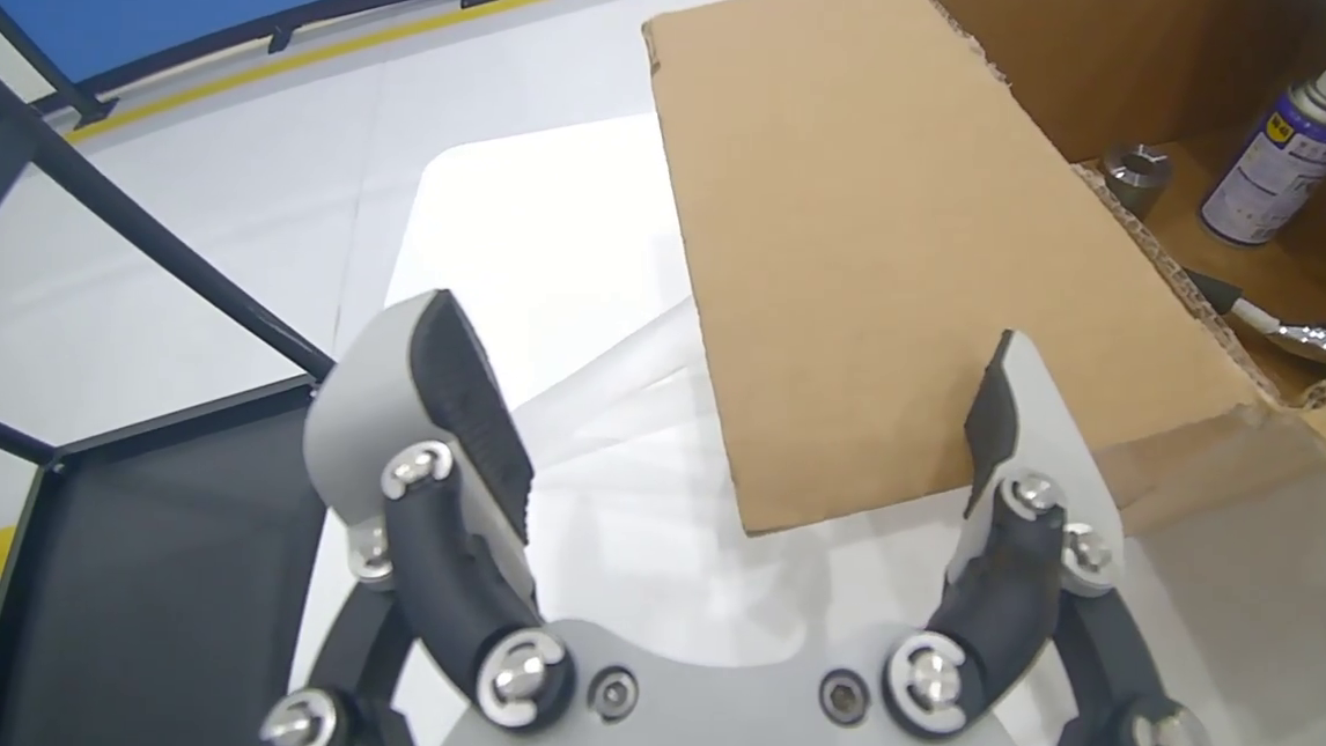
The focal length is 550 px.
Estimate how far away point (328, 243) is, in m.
1.307
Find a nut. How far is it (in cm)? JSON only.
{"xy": [1136, 172], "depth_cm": 28.6}
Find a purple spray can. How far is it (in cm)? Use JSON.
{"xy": [1291, 159], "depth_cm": 25.7}
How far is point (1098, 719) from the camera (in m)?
0.068
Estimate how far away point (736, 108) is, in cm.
18.7
